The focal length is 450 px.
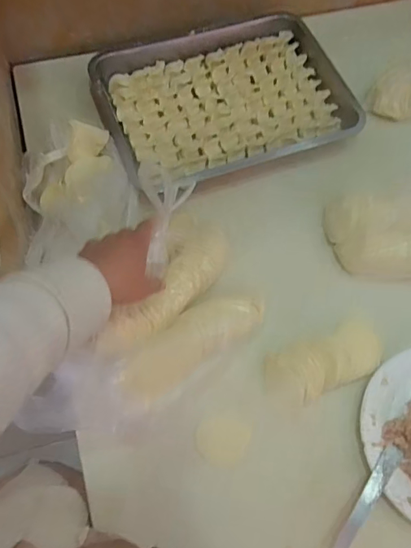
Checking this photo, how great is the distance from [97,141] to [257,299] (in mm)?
338

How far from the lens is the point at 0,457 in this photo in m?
0.903

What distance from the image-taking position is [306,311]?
596 mm

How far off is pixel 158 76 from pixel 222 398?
1.801 feet

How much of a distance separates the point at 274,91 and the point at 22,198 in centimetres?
45.3

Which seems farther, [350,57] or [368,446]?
[350,57]

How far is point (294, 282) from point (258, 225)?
4.07 inches

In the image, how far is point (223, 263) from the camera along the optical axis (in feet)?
2.047

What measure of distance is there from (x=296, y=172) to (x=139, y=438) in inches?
17.73

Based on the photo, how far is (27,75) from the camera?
30.95 inches

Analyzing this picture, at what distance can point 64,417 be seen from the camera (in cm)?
49.4

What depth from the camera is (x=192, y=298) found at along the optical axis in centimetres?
59.3

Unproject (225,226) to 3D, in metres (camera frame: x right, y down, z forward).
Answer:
(0.029, -0.069, 0.650)

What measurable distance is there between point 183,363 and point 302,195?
314 mm

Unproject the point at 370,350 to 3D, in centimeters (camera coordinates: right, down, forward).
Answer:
(21.6, 10.0, 58.1)

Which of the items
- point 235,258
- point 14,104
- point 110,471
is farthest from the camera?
point 14,104

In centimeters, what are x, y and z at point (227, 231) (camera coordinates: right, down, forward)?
(3.2, -6.2, 64.7)

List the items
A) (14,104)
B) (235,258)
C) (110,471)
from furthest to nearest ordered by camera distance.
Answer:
(14,104) → (235,258) → (110,471)

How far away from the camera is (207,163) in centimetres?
70.2

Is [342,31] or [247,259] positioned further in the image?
[342,31]

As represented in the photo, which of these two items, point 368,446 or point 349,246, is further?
point 349,246

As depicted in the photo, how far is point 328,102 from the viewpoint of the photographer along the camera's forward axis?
2.496ft

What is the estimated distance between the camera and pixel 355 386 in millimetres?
573
